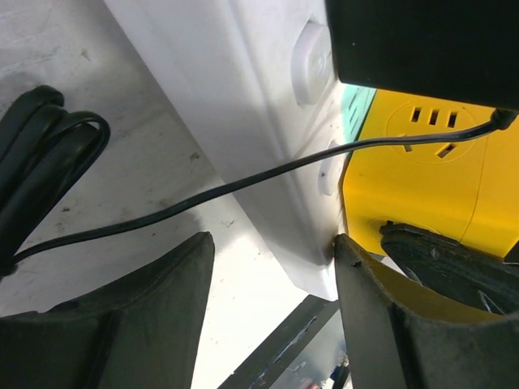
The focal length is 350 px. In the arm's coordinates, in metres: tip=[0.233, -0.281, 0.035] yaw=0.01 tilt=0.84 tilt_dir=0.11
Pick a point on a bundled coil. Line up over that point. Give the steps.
Bundled coil: pixel (7, 185)
Where the gripper would land: (272, 238)
Gap right in the picture ≈ -0.064 m
Gap up in the picture ≈ 0.067 m
Picture right, in the arm's axes = (cos(yaw), sin(yaw)) = (cos(0.01), sin(0.01)) = (1.000, 0.010)
Picture up, in the arm's axes = (-sin(yaw), cos(yaw)) = (-0.010, 1.000)
Move = gap right · picture right + gap up · picture up = -0.064 · (1.000, 0.010) + 0.067 · (-0.010, 1.000) = (-0.065, 0.066) m
Goal = tip + move = (0.233, -0.281) + (-0.065, 0.066) = (0.168, -0.215) m
Length of the move = √((-0.065)² + 0.066²) = 0.093 m
Already lined up (within 0.02 m)? 0.093 ≥ 0.02, so no
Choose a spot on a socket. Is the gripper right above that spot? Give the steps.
Socket: pixel (225, 97)
Where the gripper would land: (272, 238)
Gap right in the picture ≈ -0.025 m
Gap up in the picture ≈ 0.084 m
Picture right, in the arm's axes = (cos(yaw), sin(yaw)) = (cos(0.01), sin(0.01)) = (1.000, 0.010)
Picture up, in the arm's axes = (-sin(yaw), cos(yaw)) = (-0.010, 1.000)
Move = gap right · picture right + gap up · picture up = -0.025 · (1.000, 0.010) + 0.084 · (-0.010, 1.000) = (-0.026, 0.084) m
Goal = tip + move = (0.233, -0.281) + (-0.026, 0.084) = (0.207, -0.197) m
Length of the move = √((-0.026)² + 0.084²) = 0.088 m
Lined up (within 0.02 m)? 0.088 ≥ 0.02, so no
